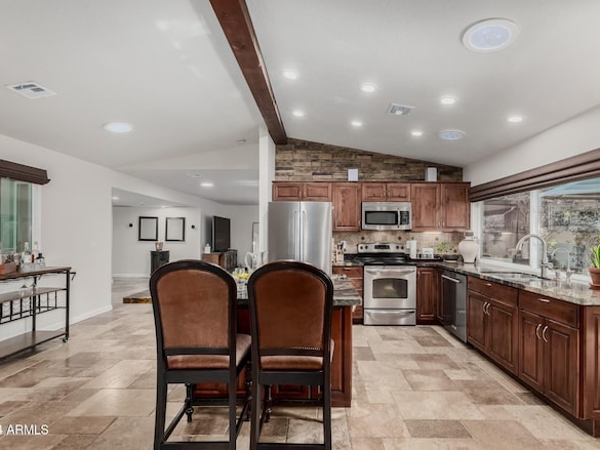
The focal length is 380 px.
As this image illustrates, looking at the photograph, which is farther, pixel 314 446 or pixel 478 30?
pixel 478 30

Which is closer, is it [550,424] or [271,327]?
[271,327]

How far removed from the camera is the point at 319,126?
5019mm

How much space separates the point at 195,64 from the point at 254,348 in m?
2.48

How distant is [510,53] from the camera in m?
2.55

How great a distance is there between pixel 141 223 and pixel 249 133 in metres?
6.71

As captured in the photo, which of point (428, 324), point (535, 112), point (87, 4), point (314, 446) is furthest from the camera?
point (428, 324)

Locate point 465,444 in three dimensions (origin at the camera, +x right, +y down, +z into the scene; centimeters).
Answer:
(99, 131, 223)

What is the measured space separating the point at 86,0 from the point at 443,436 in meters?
3.46

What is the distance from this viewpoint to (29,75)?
3.04 m

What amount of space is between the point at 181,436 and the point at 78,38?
2.76 metres

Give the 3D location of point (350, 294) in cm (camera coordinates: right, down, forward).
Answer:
(35, 49, 261)

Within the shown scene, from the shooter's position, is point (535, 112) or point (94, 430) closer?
point (94, 430)

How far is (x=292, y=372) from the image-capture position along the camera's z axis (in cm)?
200

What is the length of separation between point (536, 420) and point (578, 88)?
2.43 meters

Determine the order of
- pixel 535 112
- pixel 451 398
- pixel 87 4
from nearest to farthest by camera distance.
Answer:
pixel 87 4
pixel 451 398
pixel 535 112

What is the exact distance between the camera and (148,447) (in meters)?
2.20

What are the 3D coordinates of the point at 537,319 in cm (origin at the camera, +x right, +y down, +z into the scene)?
(178, 71, 280)

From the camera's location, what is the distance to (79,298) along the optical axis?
17.7 ft

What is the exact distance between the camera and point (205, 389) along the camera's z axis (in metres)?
2.66

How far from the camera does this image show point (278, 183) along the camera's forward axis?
225 inches

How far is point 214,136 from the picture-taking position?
17.5 ft

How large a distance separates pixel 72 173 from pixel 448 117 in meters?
4.89
